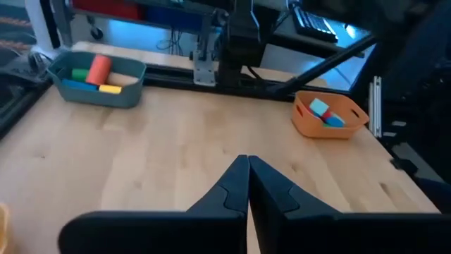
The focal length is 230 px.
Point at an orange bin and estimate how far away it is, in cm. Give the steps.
Position in the image: (309, 124)
Edge pixels: (292, 112), (368, 118)
Size in the image = sqrt((368 - 292)**2 + (118 - 112)**2) = 76 px
True size ~ 16.8 cm
Distance = focal length * true size / size in the image = 230 * 16.8 / 76 = 50.8 cm
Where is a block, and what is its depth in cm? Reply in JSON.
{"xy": [106, 88], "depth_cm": 42.2}
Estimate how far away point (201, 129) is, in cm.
44.3
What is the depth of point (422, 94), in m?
0.673
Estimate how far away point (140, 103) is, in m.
0.463
